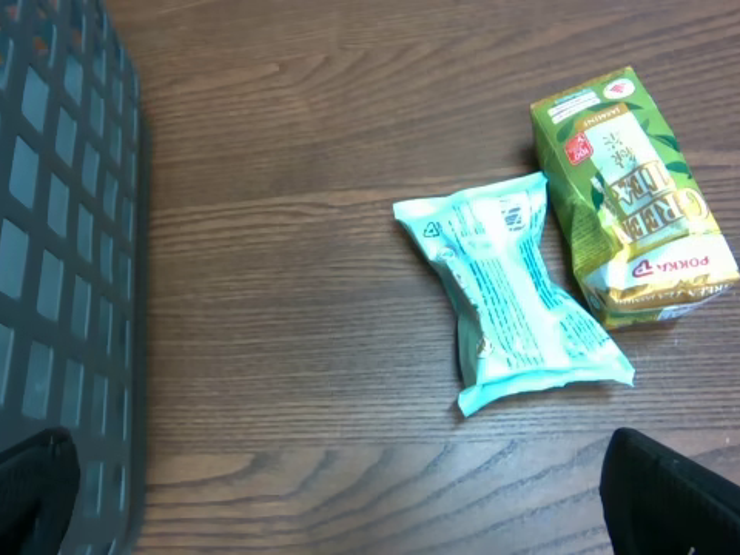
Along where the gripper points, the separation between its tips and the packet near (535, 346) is 5.0 inches.
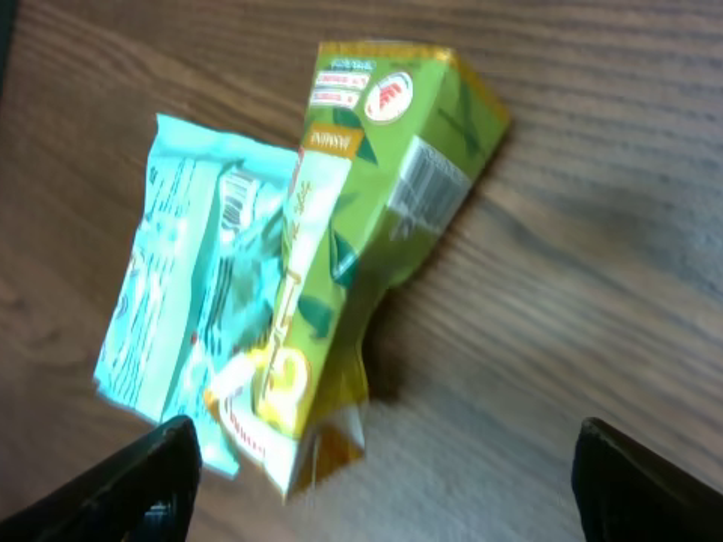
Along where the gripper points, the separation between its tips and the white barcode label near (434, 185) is 2.4 inches.
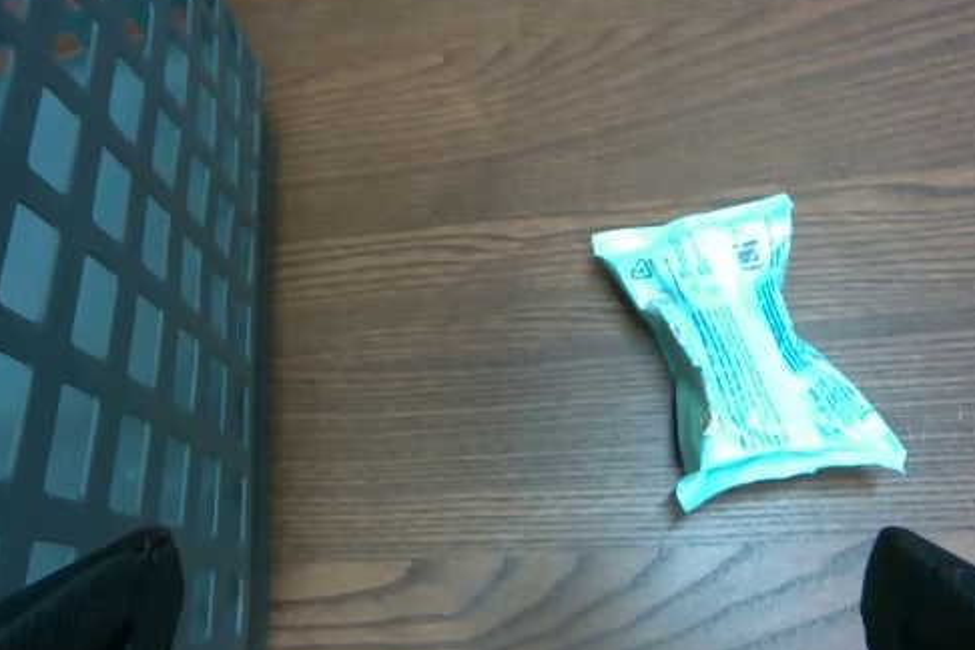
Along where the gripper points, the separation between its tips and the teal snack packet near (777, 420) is 5.0 inches.
